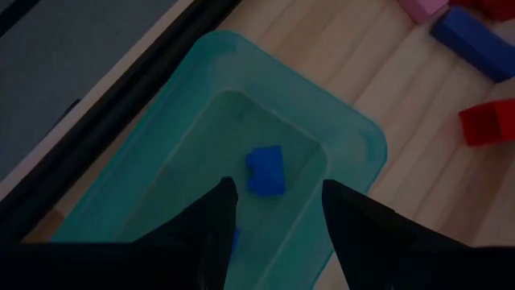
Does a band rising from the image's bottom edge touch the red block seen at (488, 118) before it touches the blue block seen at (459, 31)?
yes
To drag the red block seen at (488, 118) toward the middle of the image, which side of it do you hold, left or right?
left
